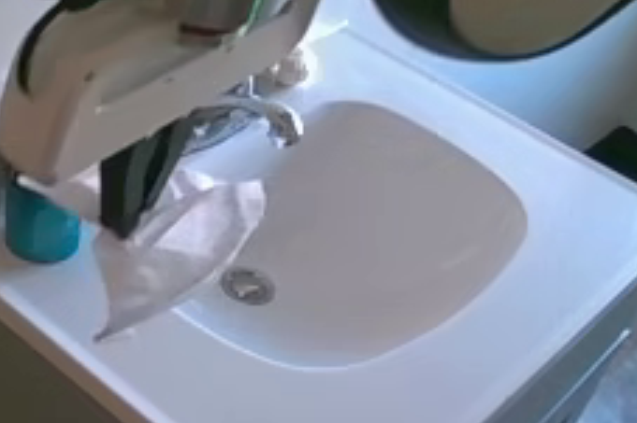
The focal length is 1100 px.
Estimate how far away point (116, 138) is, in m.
0.528
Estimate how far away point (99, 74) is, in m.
0.476
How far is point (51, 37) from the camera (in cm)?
45.8
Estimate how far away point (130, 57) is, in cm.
48.6
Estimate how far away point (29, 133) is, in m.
0.492
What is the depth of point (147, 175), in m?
0.600
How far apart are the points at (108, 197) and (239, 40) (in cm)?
12.4
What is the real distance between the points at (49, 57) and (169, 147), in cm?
14.2
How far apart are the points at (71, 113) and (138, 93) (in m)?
0.047
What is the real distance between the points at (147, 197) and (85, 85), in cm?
15.3
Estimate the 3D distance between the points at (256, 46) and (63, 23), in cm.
14.8
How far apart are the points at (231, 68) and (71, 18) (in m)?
0.132
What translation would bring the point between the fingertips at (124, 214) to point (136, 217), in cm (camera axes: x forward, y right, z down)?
-1.5, 0.7, 0.3
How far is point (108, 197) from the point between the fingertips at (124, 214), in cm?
1.9
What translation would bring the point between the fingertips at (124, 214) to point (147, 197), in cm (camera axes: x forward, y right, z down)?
-2.1, 1.4, -0.8
